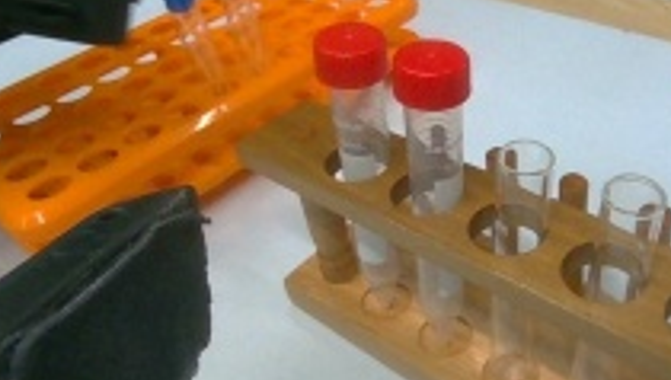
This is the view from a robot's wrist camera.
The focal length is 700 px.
Say which is more distant from the camera: point [659, 292] or point [110, 199].
point [110, 199]
depth of point [135, 132]
Give it in inches. Roughly is fine. Write numbers in words.
fourteen inches
Which one's nearer, point [359, 292] or the wooden rack at [627, 352]?
the wooden rack at [627, 352]
Would you say point [496, 52] or point [132, 167] is farther from the camera?
point [496, 52]
What is the depth value of point [611, 78] in inches? Roughly is fine. Write numbers in words.
fifteen inches
